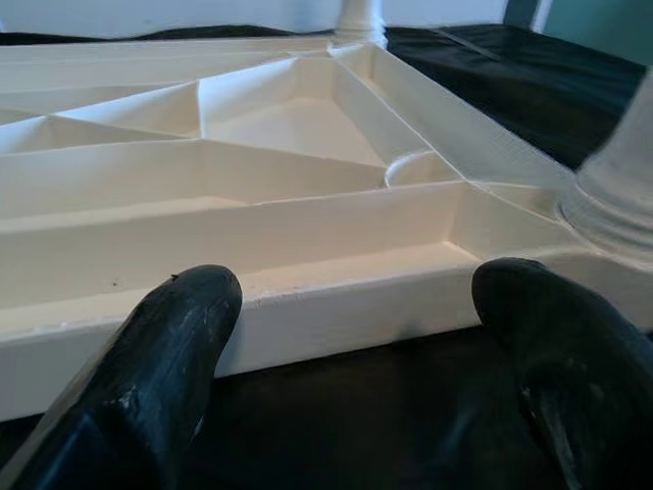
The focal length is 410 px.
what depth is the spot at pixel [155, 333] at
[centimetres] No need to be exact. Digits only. 7
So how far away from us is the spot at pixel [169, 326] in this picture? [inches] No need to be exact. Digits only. 3
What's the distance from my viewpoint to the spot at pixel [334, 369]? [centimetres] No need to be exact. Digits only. 13
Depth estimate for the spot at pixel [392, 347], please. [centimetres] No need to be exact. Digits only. 14
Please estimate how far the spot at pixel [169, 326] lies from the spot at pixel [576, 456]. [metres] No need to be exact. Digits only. 0.07
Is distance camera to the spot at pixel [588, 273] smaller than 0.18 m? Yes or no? Yes
